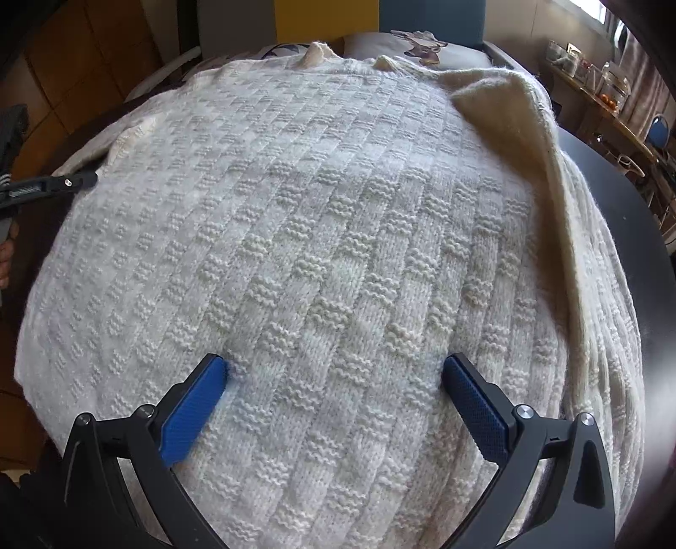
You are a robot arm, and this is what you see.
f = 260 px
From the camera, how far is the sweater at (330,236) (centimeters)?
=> Its depth is about 13.4 centimetres.
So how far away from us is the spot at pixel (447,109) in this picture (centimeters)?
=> 19.1 centimetres from the camera.
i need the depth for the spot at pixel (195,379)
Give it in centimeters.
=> Approximately 8.3 centimetres.
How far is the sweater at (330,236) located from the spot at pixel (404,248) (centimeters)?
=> It comes to 3.9 centimetres.
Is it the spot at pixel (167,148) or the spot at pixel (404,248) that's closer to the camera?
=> Going with the spot at pixel (404,248).
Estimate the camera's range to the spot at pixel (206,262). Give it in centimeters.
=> It's roughly 13.2 centimetres from the lens.
